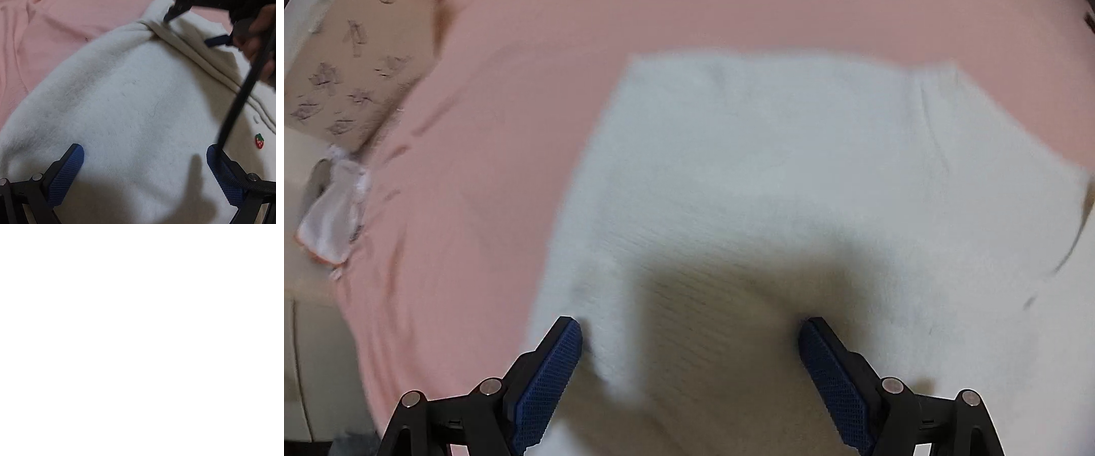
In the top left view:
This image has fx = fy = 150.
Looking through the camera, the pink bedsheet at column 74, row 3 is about 0.182 meters away.
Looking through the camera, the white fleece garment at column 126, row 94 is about 0.124 meters away.
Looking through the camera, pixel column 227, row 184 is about 0.068 meters away.
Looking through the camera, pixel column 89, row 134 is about 0.100 meters away.
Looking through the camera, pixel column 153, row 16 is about 0.178 meters away.
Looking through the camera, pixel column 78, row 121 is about 0.100 meters away.
